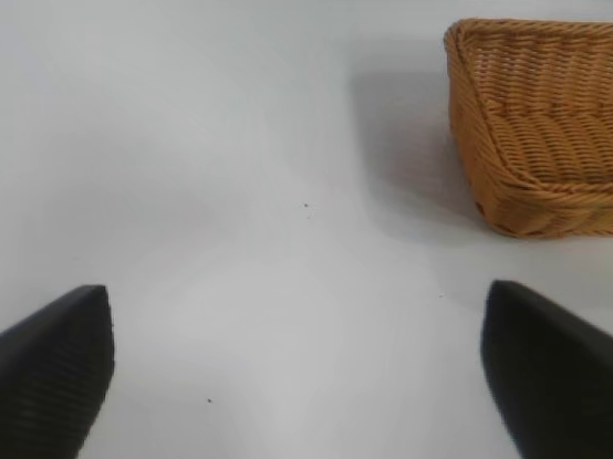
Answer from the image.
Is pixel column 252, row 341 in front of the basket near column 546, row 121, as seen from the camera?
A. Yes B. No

A

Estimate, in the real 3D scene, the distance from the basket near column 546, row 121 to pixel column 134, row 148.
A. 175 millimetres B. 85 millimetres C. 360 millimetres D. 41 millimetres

C

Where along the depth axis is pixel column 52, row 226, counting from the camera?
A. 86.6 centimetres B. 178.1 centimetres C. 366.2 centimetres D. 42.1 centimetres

D

